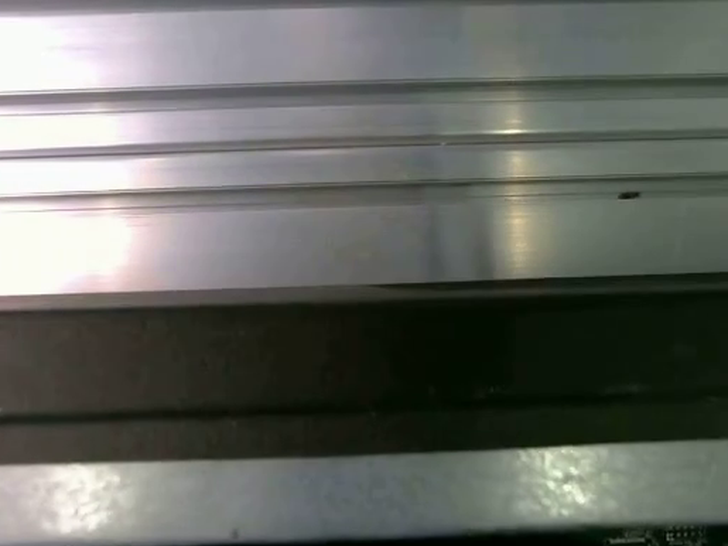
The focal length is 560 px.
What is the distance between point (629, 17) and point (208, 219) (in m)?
0.194

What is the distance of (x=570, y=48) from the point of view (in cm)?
23.3

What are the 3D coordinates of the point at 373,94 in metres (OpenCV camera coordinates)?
(0.004, -0.074, 0.229)

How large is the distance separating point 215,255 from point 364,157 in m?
0.074

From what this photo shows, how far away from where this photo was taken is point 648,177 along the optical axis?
243 mm

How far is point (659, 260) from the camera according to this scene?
0.244m

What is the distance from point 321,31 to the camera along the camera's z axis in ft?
0.734

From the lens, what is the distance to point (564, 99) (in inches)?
9.32

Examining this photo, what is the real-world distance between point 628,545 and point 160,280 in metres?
0.200

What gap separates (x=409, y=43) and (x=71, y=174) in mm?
148

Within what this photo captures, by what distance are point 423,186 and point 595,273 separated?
8.2 cm

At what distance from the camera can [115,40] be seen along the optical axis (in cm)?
21.6

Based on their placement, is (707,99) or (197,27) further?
(707,99)

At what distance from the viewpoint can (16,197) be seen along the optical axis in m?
0.221

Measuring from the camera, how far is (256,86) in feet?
0.733

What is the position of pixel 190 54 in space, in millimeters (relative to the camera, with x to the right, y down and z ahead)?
(-70, -88, 219)

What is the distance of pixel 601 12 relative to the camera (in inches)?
9.17

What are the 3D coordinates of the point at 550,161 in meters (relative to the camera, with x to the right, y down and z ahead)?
(0.078, -0.047, 0.239)

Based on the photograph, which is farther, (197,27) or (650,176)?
(650,176)

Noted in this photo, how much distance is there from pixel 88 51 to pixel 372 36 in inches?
4.51
